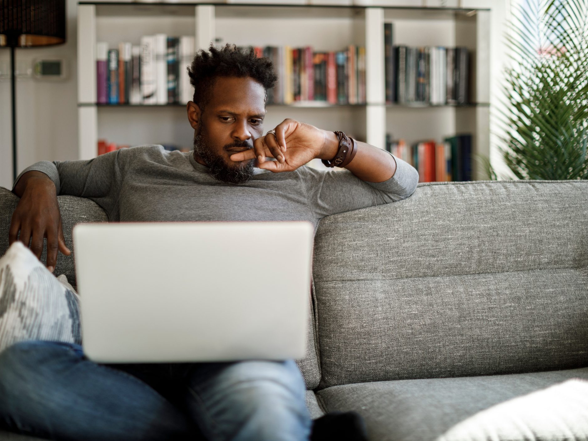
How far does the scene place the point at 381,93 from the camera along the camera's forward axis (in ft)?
9.54

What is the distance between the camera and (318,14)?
9.94 feet

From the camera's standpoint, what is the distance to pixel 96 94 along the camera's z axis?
9.12 ft

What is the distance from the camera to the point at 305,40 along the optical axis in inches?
122

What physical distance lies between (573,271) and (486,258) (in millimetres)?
237

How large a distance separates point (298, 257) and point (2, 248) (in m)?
0.93

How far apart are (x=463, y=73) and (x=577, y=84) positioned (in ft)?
2.57

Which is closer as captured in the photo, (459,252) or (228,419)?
(228,419)

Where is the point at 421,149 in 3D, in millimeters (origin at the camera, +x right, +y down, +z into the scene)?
(692, -382, 3039)

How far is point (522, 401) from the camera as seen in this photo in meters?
1.12

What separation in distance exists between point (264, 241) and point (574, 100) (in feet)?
6.46

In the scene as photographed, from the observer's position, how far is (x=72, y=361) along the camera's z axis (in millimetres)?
953

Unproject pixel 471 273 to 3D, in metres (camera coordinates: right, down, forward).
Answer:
(0.47, 0.14, 1.48)

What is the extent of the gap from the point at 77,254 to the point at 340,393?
0.71 metres

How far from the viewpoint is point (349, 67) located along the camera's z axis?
115 inches

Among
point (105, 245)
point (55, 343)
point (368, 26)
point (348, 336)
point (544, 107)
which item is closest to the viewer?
point (105, 245)

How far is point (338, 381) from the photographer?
136 cm

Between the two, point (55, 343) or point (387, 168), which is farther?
point (387, 168)

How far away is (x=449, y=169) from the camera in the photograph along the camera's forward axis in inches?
121

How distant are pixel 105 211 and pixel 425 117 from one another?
2.19 meters

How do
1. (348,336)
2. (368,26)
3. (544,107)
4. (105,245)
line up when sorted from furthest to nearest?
(368,26)
(544,107)
(348,336)
(105,245)

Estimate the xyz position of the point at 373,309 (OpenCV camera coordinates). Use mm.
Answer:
(196, 221, 1389)
